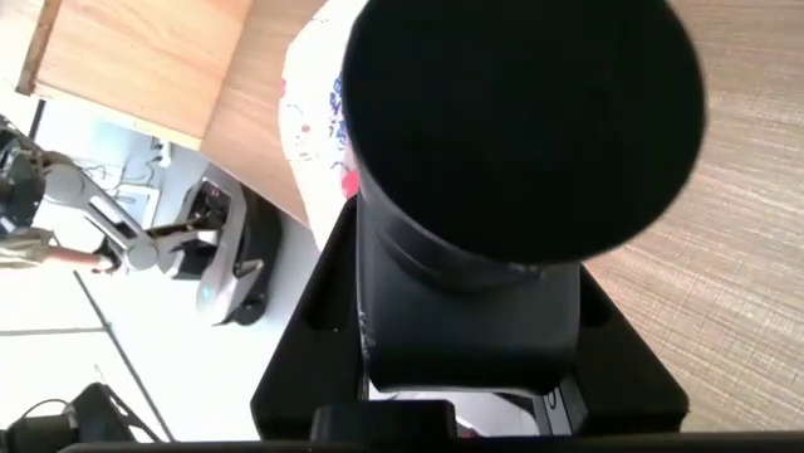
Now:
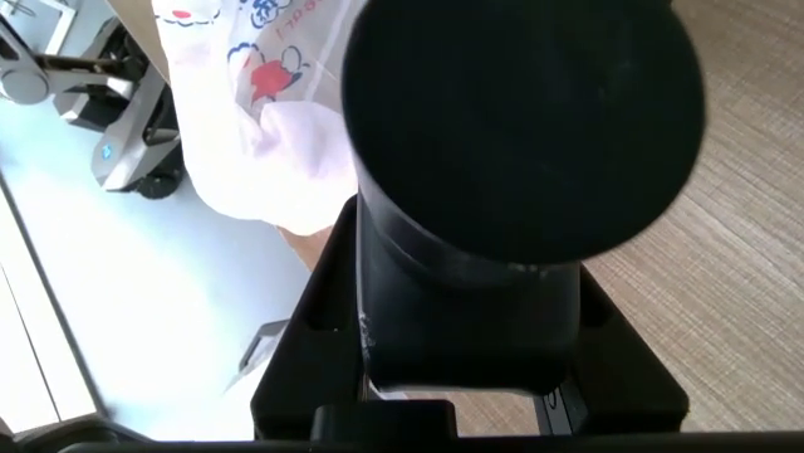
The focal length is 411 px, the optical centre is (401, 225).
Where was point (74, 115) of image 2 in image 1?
[175, 270]
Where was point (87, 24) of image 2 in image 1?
[171, 198]
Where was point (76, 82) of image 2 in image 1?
[176, 242]
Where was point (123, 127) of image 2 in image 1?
[216, 269]
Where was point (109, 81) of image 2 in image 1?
[199, 234]
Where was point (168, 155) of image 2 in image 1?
[255, 282]
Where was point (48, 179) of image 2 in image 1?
[155, 334]
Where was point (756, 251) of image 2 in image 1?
[717, 180]
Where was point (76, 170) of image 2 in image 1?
[176, 320]
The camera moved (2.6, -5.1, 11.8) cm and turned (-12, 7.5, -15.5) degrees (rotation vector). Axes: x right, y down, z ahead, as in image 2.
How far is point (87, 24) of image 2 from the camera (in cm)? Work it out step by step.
Match in image 1: (171, 198)
Lens distortion: small
With the camera's turn undone = (171, 198) rotated by (12, -7.5, 15.5) degrees = (110, 24)
Disparity in x = 110 - 87 = 23 px
Pixels from centre = 110 - 401 = -291 px
Depth = (focal length · move right - pixels from centre · move ahead) / disparity = (411 · 2.6 - (-291) · 11.8) / 23 = (1068.6 - (-3433.8)) / 23 = 4502.4 / 23 = 195.8 cm
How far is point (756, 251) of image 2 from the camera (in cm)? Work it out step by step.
Match in image 1: (717, 180)
Lens distortion: small
With the camera's turn undone = (717, 180) rotated by (12, -7.5, 15.5) degrees = (657, 174)
Disparity in x = 657 - 756 = -99 px
Pixels from centre = 657 - 401 = 256 px
Depth = (focal length · move right - pixels from centre · move ahead) / disparity = (411 · 2.6 - 256 · 11.8) / (-99) = (1068.6 - 3020.8) / (-99) = -1952.2 / (-99) = 19.7 cm
